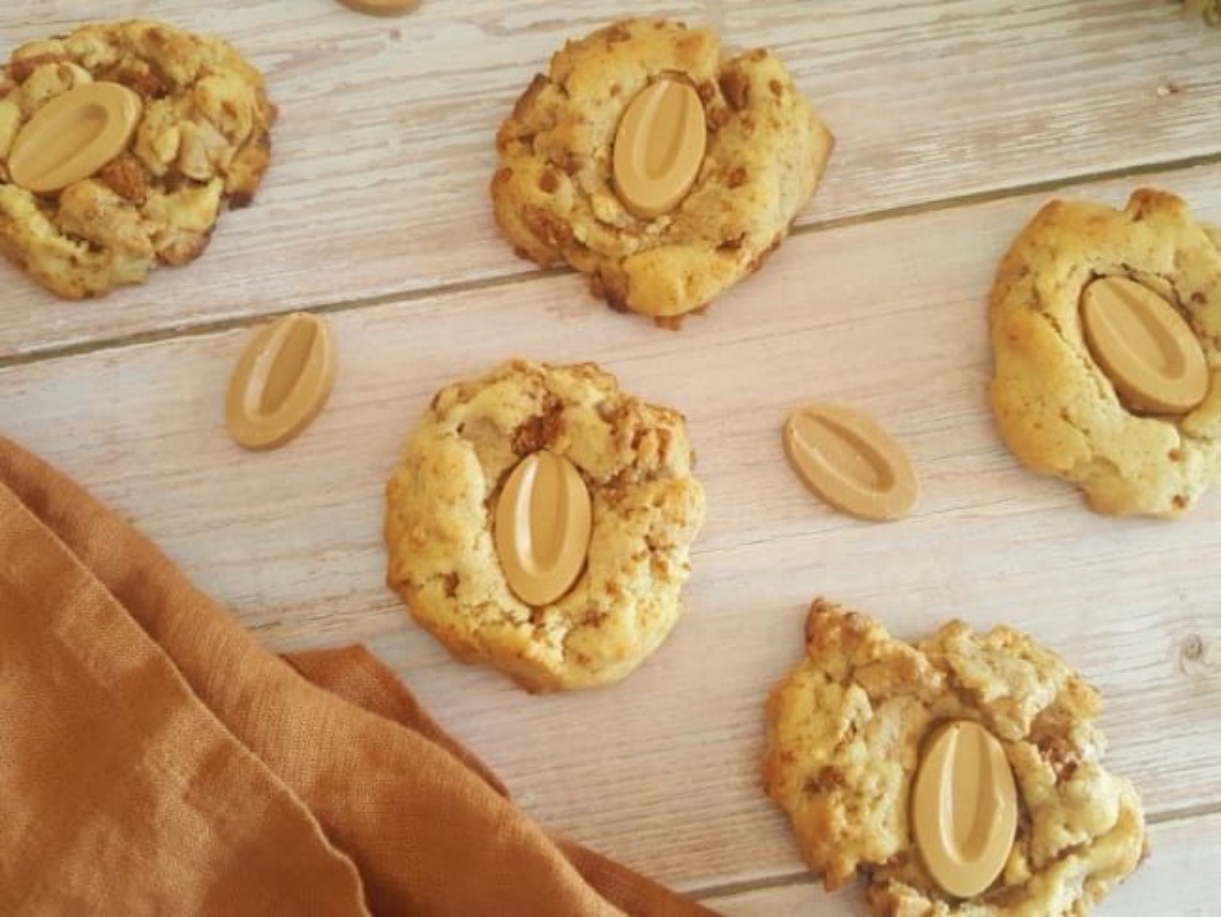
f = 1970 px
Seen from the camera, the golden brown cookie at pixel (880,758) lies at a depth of three hundred fifty-nine millimetres.
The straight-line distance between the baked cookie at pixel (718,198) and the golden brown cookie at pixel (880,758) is one hundred eleven millimetres.
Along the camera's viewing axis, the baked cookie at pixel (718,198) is three hundred eighty-one millimetres out.
